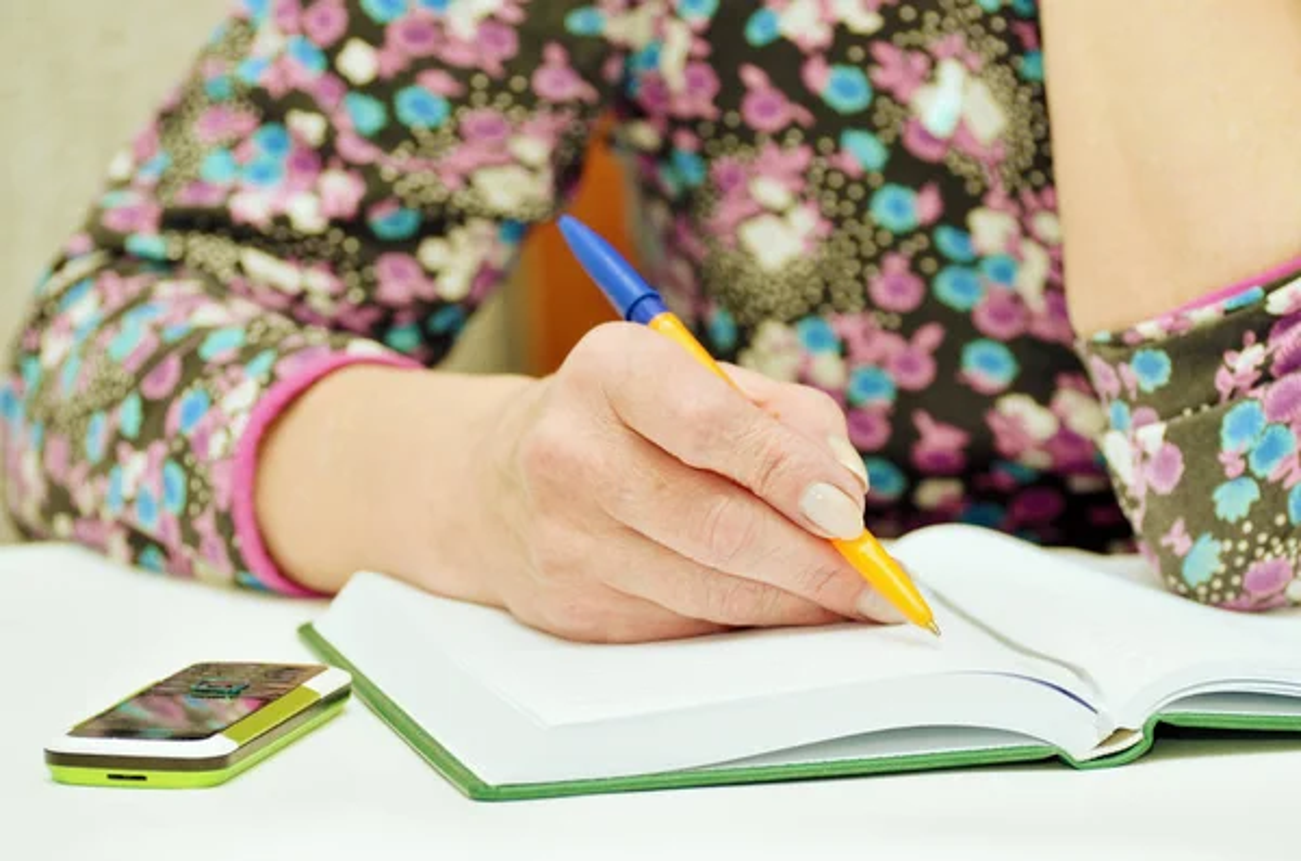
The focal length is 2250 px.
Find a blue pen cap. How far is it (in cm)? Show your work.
Pixel: (612, 274)
Endpoints: (560, 217), (653, 317)
Size in pixels = sqrt((653 - 560)**2 + (317 - 217)**2) = 137 px
True size ~ 3.6 cm
Depth = focal length * true size / size in pixels = 2250 * 3.6 / 137 = 59.1 cm
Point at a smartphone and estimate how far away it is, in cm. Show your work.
Pixel: (198, 725)
Endpoints: (48, 766), (350, 684)
Size in pixels = sqrt((350 - 48)**2 + (766 - 684)**2) = 313 px
True size ~ 7.1 cm
Depth = focal length * true size / size in pixels = 2250 * 7.1 / 313 = 51.0 cm
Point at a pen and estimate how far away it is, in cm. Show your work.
Pixel: (673, 328)
Endpoints: (564, 215), (937, 632)
Size in pixels = sqrt((937 - 564)**2 + (632 - 215)**2) = 559 px
True size ~ 14.8 cm
Depth = focal length * true size / size in pixels = 2250 * 14.8 / 559 = 59.6 cm
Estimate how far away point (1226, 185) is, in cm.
59.1
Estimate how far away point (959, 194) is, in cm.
72.1
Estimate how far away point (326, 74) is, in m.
0.78
